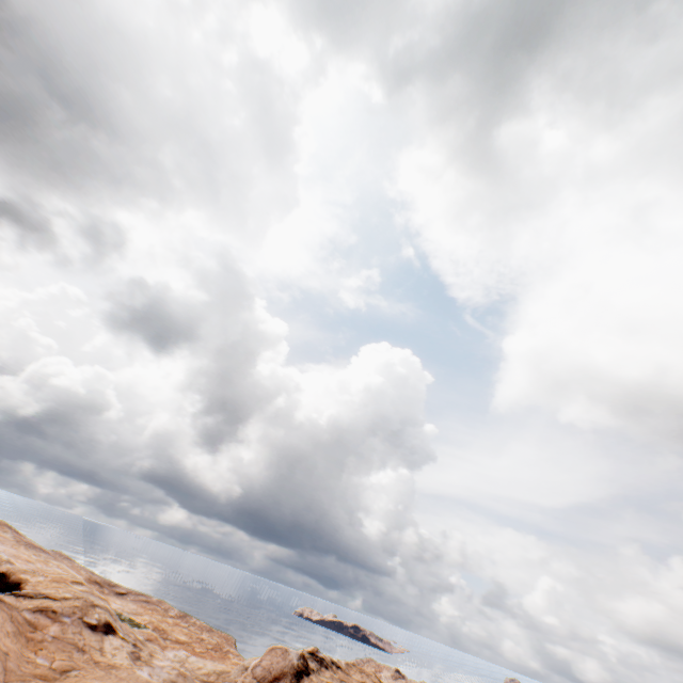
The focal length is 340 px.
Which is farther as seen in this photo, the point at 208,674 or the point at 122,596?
the point at 122,596

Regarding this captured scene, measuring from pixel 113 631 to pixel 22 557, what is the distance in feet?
61.2

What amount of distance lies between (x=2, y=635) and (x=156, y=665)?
1267 cm

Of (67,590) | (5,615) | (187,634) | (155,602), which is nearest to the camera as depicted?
(5,615)

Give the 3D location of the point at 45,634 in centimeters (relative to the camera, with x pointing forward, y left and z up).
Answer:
(2408, 2088, -2065)

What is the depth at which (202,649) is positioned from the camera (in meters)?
42.7

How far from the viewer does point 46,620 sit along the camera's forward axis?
24938 mm

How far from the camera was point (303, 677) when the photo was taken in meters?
34.4

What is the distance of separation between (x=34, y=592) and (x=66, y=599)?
2.37m

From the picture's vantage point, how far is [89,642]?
25.7 m

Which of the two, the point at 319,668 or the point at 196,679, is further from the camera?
the point at 319,668

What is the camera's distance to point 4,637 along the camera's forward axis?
832 inches

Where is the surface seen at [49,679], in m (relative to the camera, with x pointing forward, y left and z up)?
(21.30, 18.20, -21.06)

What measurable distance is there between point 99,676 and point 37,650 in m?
4.39

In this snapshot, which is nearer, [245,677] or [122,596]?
[245,677]

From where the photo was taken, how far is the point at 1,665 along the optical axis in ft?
63.8

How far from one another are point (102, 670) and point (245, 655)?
64574 mm

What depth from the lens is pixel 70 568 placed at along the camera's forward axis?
144 ft

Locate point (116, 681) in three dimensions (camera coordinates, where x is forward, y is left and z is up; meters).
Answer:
(23.30, 15.32, -23.19)

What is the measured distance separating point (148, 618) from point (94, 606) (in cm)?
1989

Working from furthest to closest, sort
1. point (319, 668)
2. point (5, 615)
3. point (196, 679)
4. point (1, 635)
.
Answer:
point (319, 668)
point (196, 679)
point (5, 615)
point (1, 635)

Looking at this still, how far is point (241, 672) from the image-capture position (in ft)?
122

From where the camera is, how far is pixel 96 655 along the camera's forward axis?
25.2m
